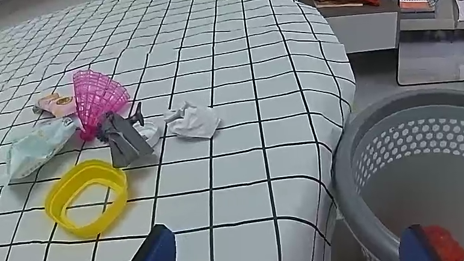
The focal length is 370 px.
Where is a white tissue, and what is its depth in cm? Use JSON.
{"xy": [189, 121], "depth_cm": 33.0}
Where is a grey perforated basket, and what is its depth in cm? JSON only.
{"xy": [460, 161], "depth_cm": 45.9}
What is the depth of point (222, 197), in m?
0.284
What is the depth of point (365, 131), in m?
0.390
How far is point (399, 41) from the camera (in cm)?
163.0
